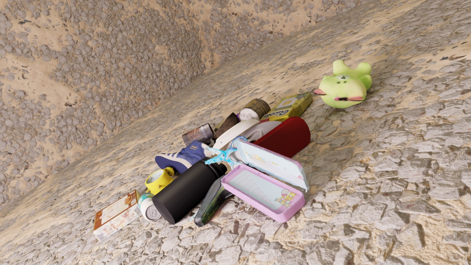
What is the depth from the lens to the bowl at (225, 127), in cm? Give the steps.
Edge pixels: (212, 138), (238, 118)
Physical size across the line of sight ≈ 11.7 cm
Size in pixels = √((238 − 212)² + (138 − 118)²) = 33 px
Focal length ≈ 340 px
Depth = focal length × physical size / size in pixels = 340 × 11.7 / 33 = 120.5 cm
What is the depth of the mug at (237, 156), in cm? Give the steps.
Edge pixels: (260, 130), (230, 169)
Physical size across the line of sight ≈ 12.8 cm
Size in pixels = √((260 − 230)² + (169 − 130)²) = 49 px
Depth = focal length × physical size / size in pixels = 340 × 12.8 / 49 = 88.8 cm
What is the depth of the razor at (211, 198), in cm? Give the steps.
Edge pixels: (225, 175), (198, 226)
Physical size across the line of sight ≈ 13.4 cm
Size in pixels = √((225 − 198)² + (226 − 175)²) = 58 px
Depth = focal length × physical size / size in pixels = 340 × 13.4 / 58 = 78.6 cm
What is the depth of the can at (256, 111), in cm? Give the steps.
Edge pixels: (240, 121), (264, 100)
Physical size across the line of sight ≈ 11.1 cm
Size in pixels = √((264 − 240)² + (121 − 100)²) = 32 px
Depth = focal length × physical size / size in pixels = 340 × 11.1 / 32 = 117.9 cm
